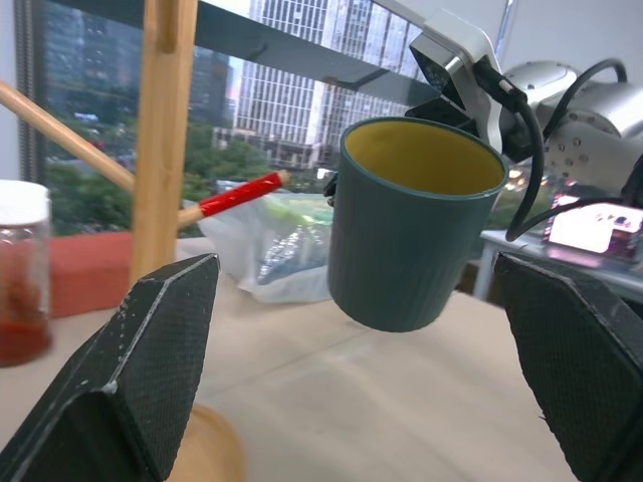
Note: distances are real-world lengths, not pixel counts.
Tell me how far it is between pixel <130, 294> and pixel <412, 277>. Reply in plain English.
Somewhere around 0.149 m.

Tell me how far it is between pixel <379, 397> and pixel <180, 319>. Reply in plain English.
Somewhere around 0.325 m.

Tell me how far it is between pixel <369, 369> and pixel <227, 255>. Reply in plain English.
Somewhere around 0.265 m.

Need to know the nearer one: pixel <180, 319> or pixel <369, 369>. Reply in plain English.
It looks like pixel <180, 319> is nearer.

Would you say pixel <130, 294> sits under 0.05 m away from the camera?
No.

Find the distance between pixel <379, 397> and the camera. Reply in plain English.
Maybe 0.363 m.

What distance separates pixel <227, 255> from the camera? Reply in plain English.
About 0.563 m from the camera.

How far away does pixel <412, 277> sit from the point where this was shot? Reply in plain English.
Looks like 0.196 m.

